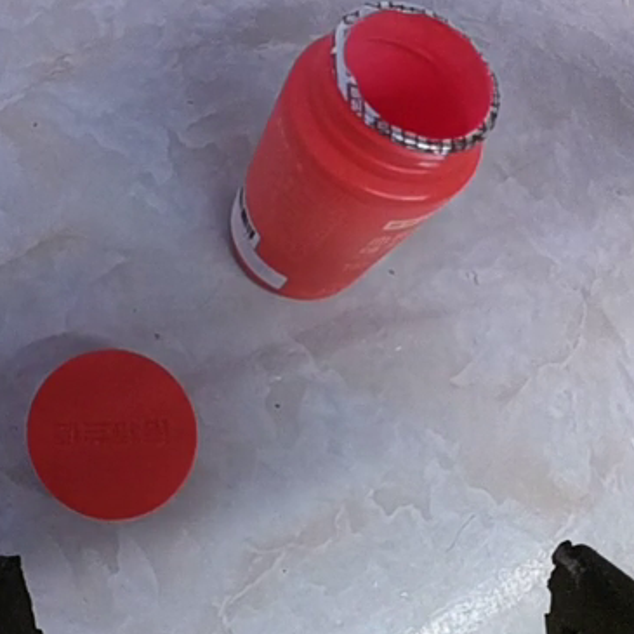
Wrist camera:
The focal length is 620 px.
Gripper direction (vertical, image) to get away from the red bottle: down.
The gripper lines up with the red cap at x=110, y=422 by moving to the left.
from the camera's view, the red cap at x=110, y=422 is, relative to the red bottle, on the left.
